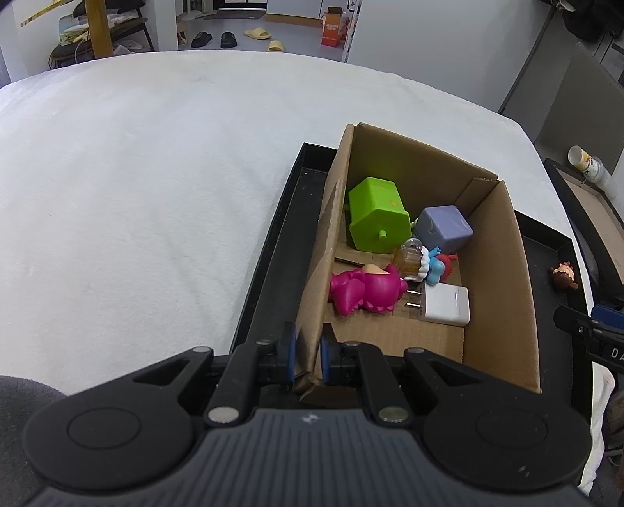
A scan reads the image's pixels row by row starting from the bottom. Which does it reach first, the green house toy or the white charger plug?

the white charger plug

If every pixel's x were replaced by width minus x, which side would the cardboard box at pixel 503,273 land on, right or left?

left

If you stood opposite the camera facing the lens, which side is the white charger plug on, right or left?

left

